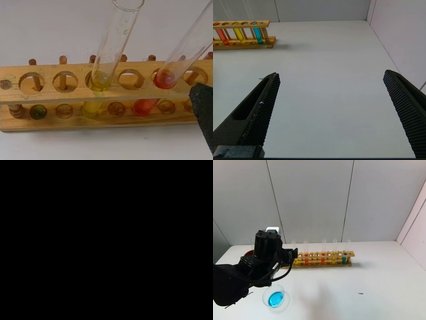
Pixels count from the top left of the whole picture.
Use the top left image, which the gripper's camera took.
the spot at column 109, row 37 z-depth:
7.2 inches
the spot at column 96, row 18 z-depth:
15.9 inches
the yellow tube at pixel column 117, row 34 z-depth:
7.0 inches
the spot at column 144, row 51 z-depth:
15.2 inches
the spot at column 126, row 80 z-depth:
10.3 inches
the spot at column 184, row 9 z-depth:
16.9 inches
